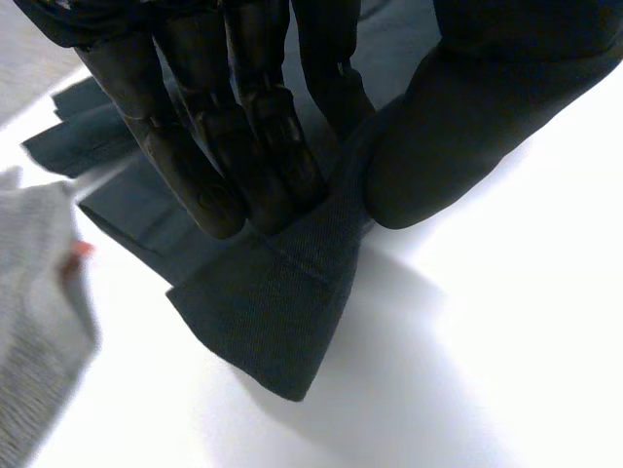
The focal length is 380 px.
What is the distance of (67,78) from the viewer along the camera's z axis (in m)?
0.57

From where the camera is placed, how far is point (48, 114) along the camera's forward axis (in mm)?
498

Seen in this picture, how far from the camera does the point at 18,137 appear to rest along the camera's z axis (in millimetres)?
481
